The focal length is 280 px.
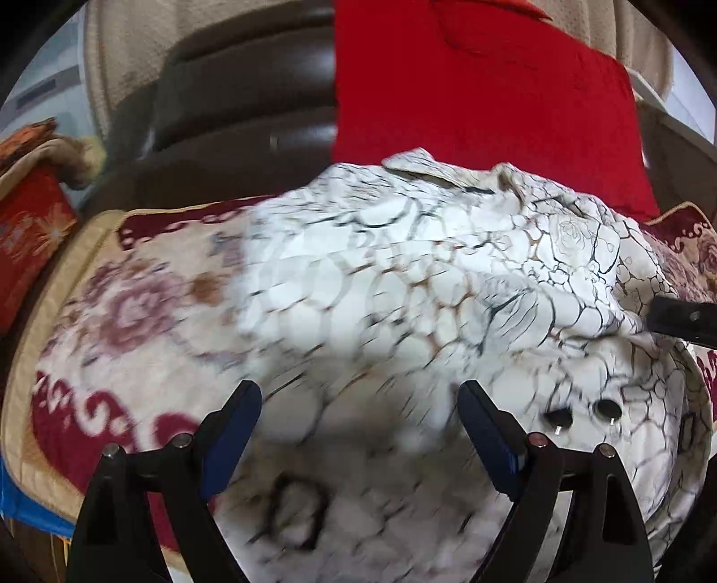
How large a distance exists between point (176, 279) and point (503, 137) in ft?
1.88

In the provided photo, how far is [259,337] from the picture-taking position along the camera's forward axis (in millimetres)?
185

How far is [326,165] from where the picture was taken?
1.385ft

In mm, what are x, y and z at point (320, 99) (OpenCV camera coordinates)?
(-70, -399, 413)

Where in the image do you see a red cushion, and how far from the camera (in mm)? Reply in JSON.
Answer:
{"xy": [471, 90], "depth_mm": 370}

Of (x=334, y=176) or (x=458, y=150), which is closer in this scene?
(x=334, y=176)

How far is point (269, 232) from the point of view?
200 millimetres

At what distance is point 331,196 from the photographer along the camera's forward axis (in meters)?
0.27

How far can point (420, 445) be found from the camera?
124 mm

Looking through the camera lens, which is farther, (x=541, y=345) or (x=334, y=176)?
(x=334, y=176)

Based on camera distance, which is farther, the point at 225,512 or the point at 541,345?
the point at 541,345

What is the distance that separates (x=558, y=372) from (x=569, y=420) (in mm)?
33

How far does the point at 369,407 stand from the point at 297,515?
6.9cm

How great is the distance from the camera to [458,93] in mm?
374

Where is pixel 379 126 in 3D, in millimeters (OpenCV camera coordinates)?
(38, -311, 397)

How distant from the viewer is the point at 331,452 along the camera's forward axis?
12.5 centimetres

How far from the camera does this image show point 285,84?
40.2 centimetres

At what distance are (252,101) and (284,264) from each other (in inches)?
19.23
